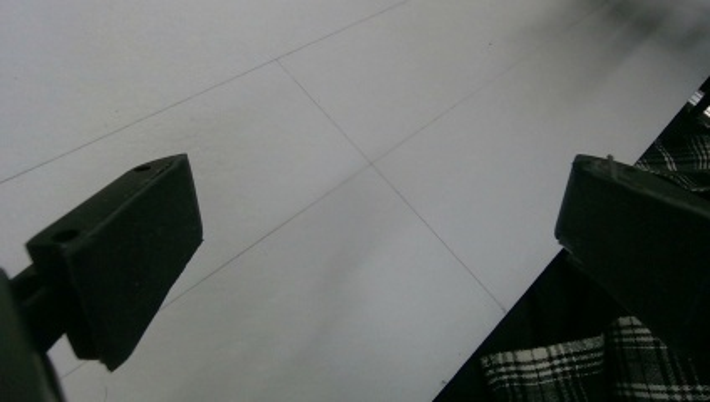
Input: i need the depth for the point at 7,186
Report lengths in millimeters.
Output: Depth: 166 mm.
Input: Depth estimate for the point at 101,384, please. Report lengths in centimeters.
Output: I'd estimate 14.2 cm.
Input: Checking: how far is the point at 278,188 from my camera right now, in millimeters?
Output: Somewhere near 193 mm.
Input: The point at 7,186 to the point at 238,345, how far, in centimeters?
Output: About 13.0 cm apart.
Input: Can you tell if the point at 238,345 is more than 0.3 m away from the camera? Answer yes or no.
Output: No
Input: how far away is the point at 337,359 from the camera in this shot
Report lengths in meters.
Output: 0.163 m from the camera.
